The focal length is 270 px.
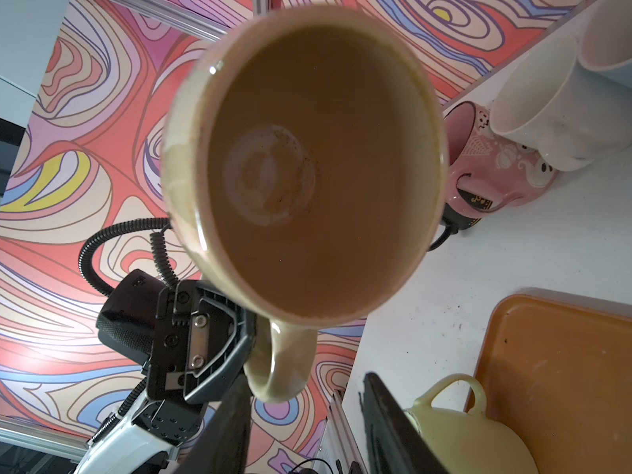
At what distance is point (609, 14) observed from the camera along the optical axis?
0.210 meters

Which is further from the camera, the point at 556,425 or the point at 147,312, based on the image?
the point at 556,425

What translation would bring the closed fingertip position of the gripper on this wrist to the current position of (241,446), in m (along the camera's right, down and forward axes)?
(-0.019, 0.008, -0.017)

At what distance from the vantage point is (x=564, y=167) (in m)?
0.243

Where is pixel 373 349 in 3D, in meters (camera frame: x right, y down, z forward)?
(0.127, 0.236, 0.604)

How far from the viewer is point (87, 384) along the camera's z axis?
63.8cm

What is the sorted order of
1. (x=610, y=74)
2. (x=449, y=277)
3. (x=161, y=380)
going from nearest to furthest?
(x=161, y=380) < (x=610, y=74) < (x=449, y=277)

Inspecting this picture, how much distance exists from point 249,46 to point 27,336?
922mm

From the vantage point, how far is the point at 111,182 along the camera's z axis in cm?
63.5

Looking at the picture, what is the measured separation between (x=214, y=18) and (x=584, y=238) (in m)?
0.812

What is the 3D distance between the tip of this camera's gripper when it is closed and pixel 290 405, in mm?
726

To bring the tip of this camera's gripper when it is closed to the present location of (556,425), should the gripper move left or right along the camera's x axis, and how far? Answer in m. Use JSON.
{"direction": "right", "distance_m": 0.214}

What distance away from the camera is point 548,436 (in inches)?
9.69

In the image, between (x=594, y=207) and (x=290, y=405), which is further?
(x=290, y=405)

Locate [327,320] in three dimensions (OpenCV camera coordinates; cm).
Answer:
(0.3, 2.6, 9.0)

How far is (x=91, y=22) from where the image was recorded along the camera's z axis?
2.032 feet

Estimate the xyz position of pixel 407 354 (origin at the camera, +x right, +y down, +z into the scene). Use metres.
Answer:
(0.161, 0.195, 0.481)

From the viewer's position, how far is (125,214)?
642 mm

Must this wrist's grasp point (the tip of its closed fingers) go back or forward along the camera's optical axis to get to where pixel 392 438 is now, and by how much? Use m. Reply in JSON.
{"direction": "back", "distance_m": 0.028}

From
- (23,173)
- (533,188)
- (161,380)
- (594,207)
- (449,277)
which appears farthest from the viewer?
(23,173)

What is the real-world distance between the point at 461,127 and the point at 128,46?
2.547 ft

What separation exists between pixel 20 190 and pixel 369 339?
899 mm

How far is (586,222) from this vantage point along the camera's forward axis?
0.274 metres

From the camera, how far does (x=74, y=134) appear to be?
618 mm

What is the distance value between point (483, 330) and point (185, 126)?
400mm

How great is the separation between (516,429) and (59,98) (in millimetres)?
1012

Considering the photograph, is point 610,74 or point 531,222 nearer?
point 610,74
